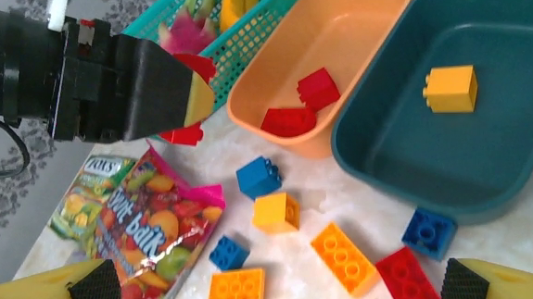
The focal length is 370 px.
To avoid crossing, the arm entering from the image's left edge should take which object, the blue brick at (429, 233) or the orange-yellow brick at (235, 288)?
the orange-yellow brick
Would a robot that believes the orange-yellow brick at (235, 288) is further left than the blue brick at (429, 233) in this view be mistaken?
no
